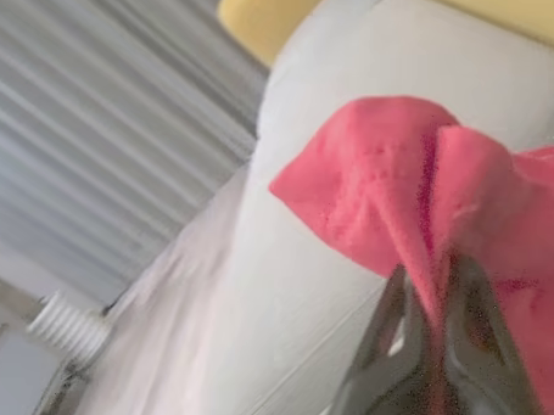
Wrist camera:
> What's the distance from my viewpoint to the spot at pixel [163, 179]? Answer in a sentence.
The depth of the spot at pixel [163, 179] is 13.0 feet.
> Estimate depth: the spot at pixel [222, 408]. Answer in a sentence.
The camera sees the spot at pixel [222, 408] at a depth of 2.1 feet.
> Would you say the spot at pixel [71, 343] lies more than 18 feet from where the camera is? True or false?
false
> how far past the spot at pixel [406, 68] is the spot at pixel [60, 371], depth-wise
Answer in a sentence.
The distance from the camera to the spot at pixel [60, 371] exceeds that to the spot at pixel [406, 68] by 7.5 feet.
> Measure how far the spot at pixel [163, 179] and the spot at pixel [45, 338] are from each other. Answer in a sentence.
The direct distance between the spot at pixel [163, 179] and the spot at pixel [45, 338] works out to 3.8 feet.
> What depth would a depth sensor at the camera report for the spot at pixel [111, 394]? Answer in a sentence.
The camera sees the spot at pixel [111, 394] at a depth of 8.8 feet.
> Estimate the distance between the camera and the spot at pixel [45, 338]. Answer in a sentence.
The estimated depth of the spot at pixel [45, 338] from the camera is 10.6 feet.
